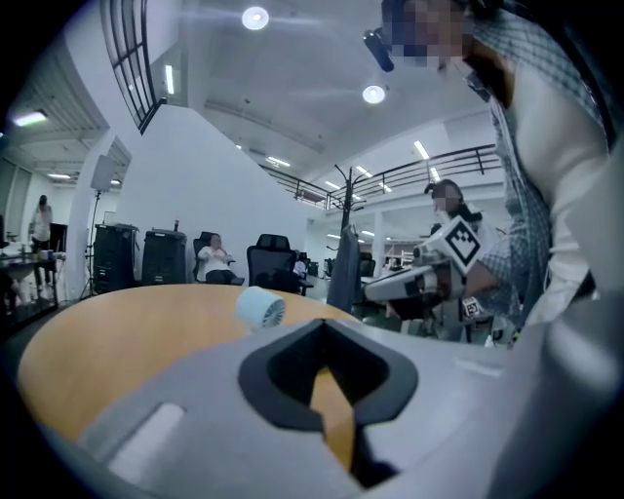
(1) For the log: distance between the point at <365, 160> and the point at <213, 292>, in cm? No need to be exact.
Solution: 611 cm
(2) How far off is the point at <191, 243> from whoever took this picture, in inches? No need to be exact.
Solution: 76 in
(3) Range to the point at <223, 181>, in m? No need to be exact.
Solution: 2.20 m
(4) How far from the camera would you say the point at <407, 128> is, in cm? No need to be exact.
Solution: 290 cm
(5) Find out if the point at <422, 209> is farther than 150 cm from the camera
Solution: yep
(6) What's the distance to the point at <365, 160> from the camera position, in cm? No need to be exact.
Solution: 492 cm
